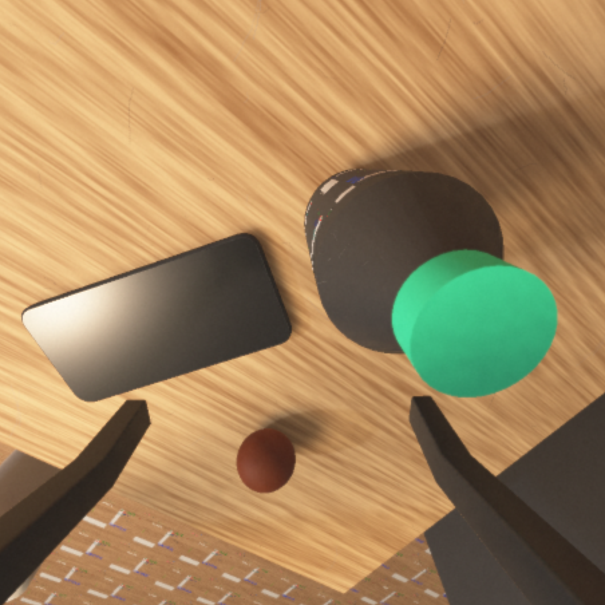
Is the bottle at pixel x=447, y=300 nearer than 16 cm to the camera or not? Yes
So how far away from us is the spot at x=56, y=300 in this picture (cm)? Number only. 21.0
Need the closer of the spot at x=360, y=16 and the spot at x=54, y=398 to the camera. spot at x=360, y=16
